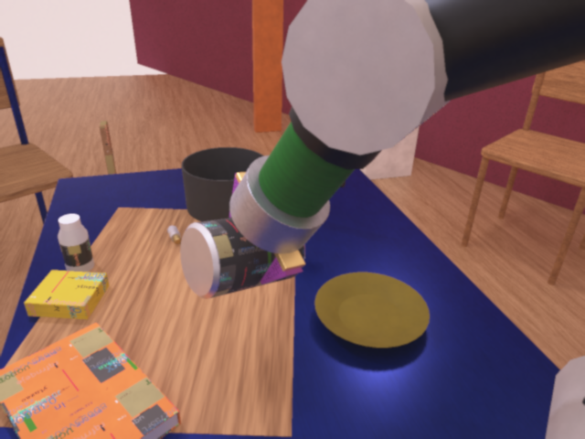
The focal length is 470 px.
[INFO] true distance pixel (308,421) to pixel (29,291): 47.4cm
[INFO] the box at (68,294) to the can at (223,259) depth separation: 24.8cm
[INFO] pixel (126,273) camera range: 76.4cm
[INFO] distance camera to the plate at (372,309): 69.7cm
[INFO] Euclidean distance the plate at (372,309) to the box at (68,294): 44.2cm
[INFO] lens-to-pixel (53,390) distance: 53.4cm
[INFO] estimated depth of the bottle at (75,244): 73.1cm
